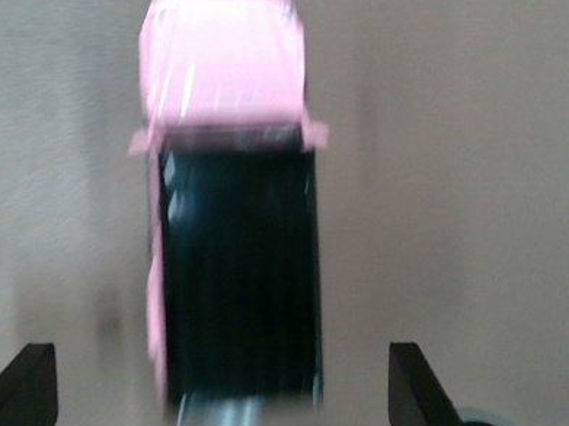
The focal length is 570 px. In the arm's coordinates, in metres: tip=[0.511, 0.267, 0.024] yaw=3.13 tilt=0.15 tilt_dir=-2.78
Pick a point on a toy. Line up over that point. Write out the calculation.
Toy: pixel (226, 274)
Where the gripper would land: (223, 353)
Gap right in the picture ≈ -0.001 m
Gap up in the picture ≈ 0.031 m
Picture right, in the arm's axes = (cos(yaw), sin(yaw)) = (cos(3.13), sin(3.13)) = (-1.000, 0.012)
Picture up, in the arm's axes = (-sin(yaw), cos(yaw)) = (-0.012, -1.000)
Move = gap right · picture right + gap up · picture up = -0.001 · (-1.000, 0.012) + 0.031 · (-0.012, -1.000) = (0.001, -0.031) m
Target = tip + move = (0.511, 0.267) + (0.001, -0.031) = (0.512, 0.236) m
Length of the move = √(0.001² + (-0.031)²) = 0.031 m
Already lined up (within 0.02 m)? 0.031 ≥ 0.02, so no
